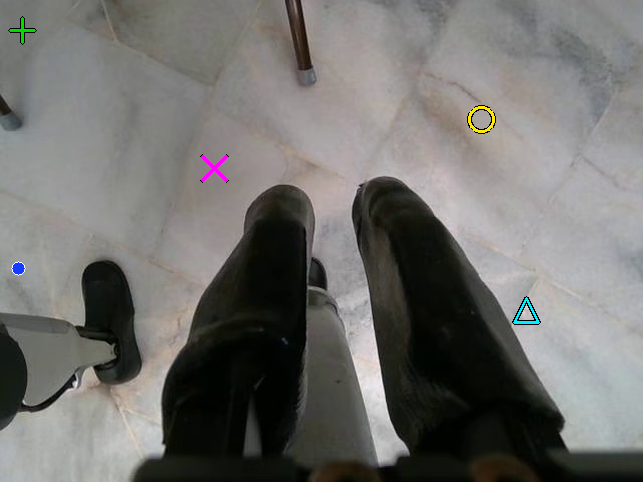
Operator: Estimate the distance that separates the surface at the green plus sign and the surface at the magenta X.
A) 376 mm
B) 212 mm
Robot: A
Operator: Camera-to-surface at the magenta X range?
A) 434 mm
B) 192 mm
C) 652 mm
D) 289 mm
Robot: C
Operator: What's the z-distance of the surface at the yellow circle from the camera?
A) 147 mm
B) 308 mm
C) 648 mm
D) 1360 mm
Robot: C
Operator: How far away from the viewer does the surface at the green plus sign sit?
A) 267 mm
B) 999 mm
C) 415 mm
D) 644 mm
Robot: D
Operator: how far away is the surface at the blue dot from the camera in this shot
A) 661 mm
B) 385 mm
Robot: A
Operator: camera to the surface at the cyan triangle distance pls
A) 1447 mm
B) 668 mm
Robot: B
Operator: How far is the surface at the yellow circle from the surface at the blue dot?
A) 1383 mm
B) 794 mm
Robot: B
